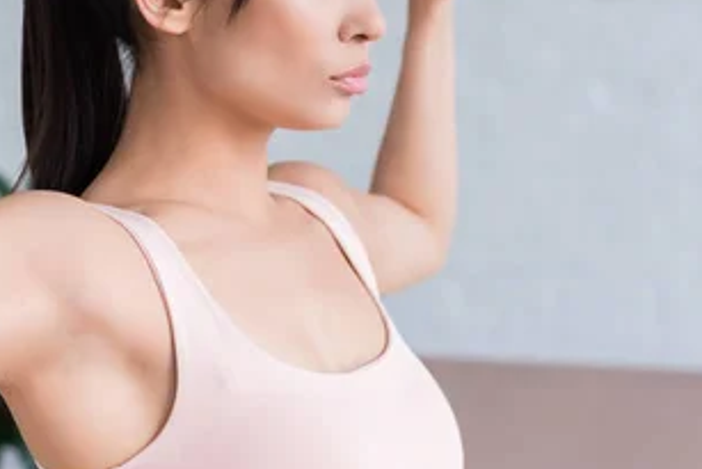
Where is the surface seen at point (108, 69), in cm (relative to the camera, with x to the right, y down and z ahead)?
(-19, -13, 116)

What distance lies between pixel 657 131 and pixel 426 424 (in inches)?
60.2

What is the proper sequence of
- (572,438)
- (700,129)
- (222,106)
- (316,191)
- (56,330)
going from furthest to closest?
(700,129) > (572,438) > (316,191) > (222,106) > (56,330)

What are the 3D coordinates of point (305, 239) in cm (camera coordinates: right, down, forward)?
(-4, 0, 122)

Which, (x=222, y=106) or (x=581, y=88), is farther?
(x=581, y=88)

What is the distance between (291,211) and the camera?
1250mm

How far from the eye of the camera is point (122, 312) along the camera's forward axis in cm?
95

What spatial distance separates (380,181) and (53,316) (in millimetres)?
639

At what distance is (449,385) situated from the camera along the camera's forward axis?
214cm

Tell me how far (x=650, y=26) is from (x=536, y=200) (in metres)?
0.36

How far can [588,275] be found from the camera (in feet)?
8.56

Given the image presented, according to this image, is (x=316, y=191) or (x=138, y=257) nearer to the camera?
(x=138, y=257)

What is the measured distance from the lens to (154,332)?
3.20 ft

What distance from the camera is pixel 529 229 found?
2.64 metres

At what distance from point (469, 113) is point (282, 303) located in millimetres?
1592

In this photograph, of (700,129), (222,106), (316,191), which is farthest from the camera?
(700,129)

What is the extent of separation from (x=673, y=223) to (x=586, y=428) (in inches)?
24.2

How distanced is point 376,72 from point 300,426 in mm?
1776

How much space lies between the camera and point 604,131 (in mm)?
2563

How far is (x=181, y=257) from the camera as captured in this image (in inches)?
40.2

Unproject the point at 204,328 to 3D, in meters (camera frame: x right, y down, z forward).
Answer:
(-0.10, 0.06, 0.99)

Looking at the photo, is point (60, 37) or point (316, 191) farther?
point (316, 191)

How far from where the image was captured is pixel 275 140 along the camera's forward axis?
111 inches
